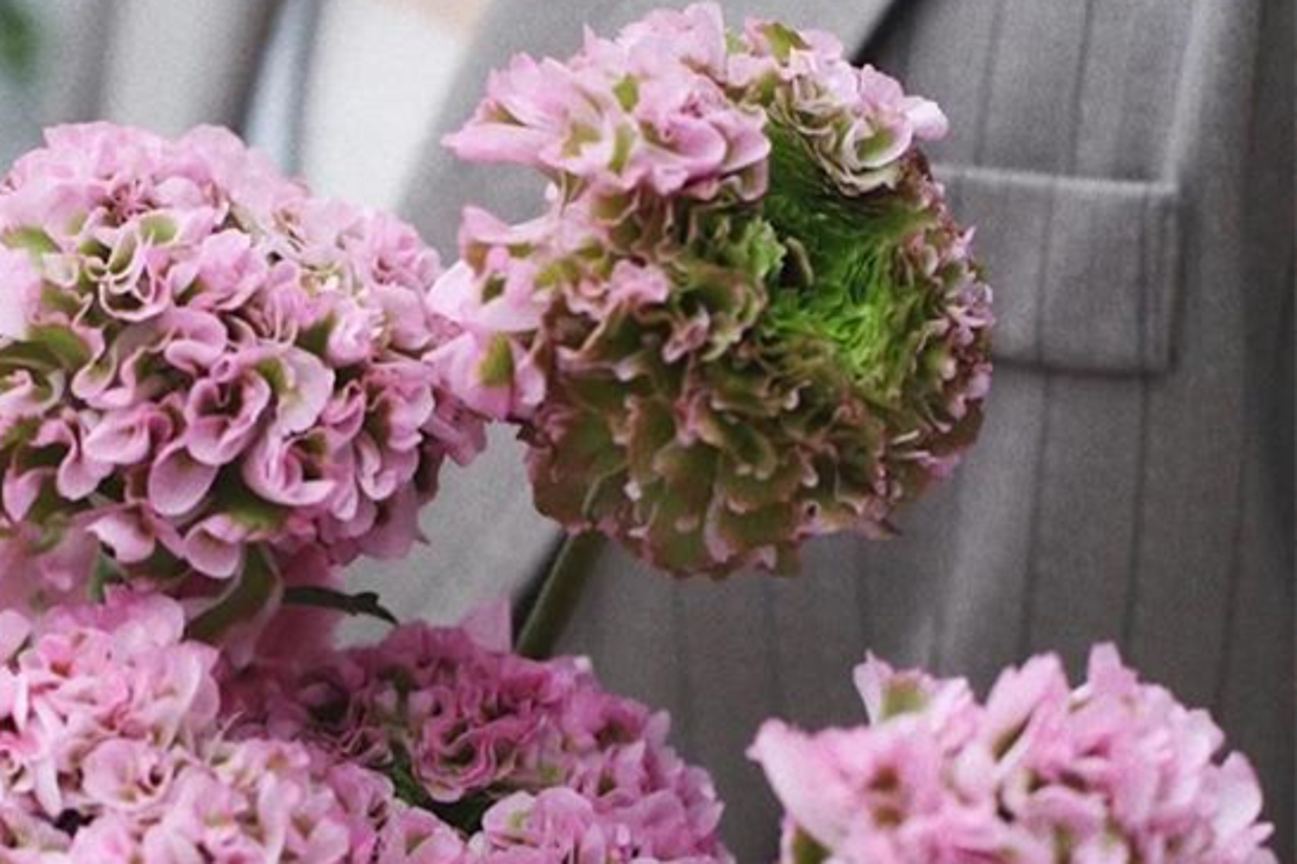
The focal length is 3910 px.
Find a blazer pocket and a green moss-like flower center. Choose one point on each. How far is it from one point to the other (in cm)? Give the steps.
Blazer pocket: pixel (1074, 265), depth ≈ 58.6 cm
Green moss-like flower center: pixel (841, 272), depth ≈ 48.4 cm
Gap across the image ≈ 5.0 cm
Depth gap = 58.6 - 48.4 = 10.2 cm
Straight-line distance = √(gap across the image² + depth gap²) = √(5.0² + 10.2²) = 11.4 cm
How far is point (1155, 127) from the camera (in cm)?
58.4
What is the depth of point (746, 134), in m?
0.471
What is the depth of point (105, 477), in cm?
48.8
